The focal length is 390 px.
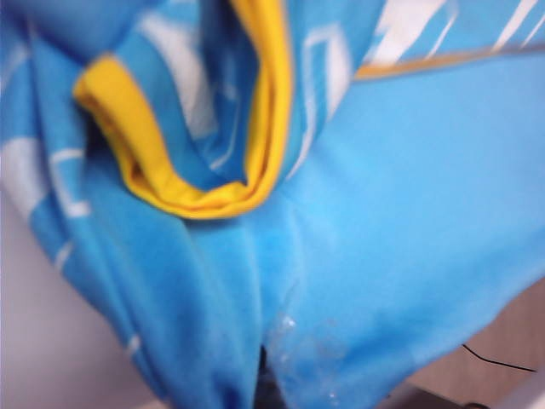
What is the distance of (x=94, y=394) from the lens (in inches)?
4.61

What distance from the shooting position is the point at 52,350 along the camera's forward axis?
0.11m

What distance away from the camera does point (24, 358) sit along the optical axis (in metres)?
0.10

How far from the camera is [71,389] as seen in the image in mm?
113

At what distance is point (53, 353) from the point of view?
109mm

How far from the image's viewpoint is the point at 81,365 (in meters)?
0.11

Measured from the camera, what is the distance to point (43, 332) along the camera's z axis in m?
0.11
